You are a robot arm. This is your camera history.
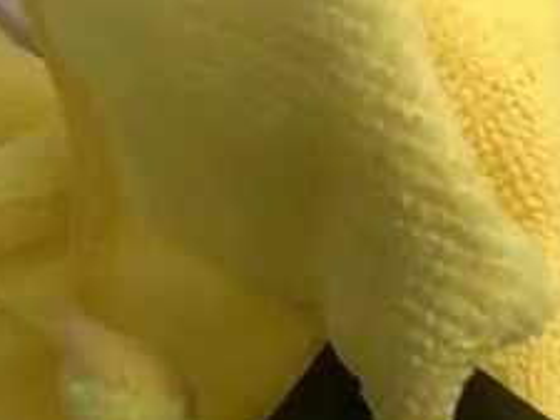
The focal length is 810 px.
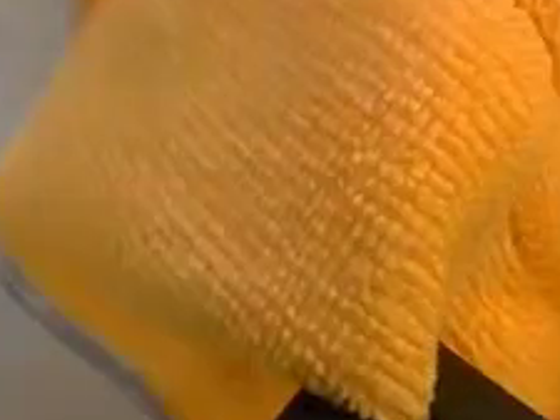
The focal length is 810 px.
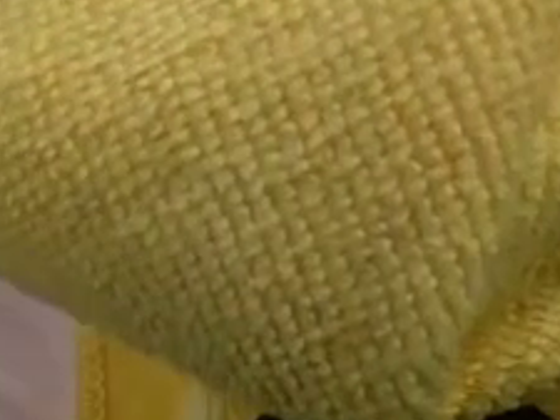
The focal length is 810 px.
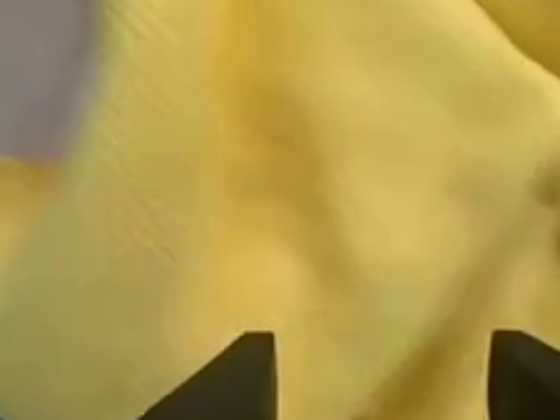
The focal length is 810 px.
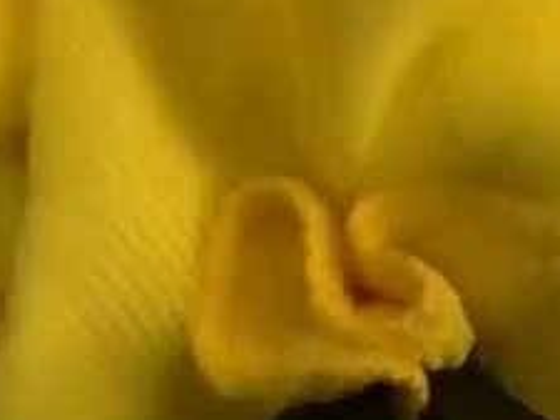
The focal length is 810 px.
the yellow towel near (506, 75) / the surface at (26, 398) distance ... 6.8 centimeters
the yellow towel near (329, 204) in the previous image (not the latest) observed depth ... 15.7 centimeters
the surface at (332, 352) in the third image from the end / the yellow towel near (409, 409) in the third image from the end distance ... 0.9 centimeters
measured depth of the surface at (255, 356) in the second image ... 8.9 centimeters
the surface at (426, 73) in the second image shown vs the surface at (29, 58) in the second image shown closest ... The surface at (426, 73) in the second image shown
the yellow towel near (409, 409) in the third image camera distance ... 7.5 centimeters
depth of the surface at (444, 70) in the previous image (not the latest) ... 15.0 centimeters
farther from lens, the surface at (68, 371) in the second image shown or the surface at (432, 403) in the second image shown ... The surface at (68, 371) in the second image shown
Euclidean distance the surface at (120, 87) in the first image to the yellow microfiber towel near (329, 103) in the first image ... 2.4 centimeters
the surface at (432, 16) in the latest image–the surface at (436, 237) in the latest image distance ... 2.5 centimeters
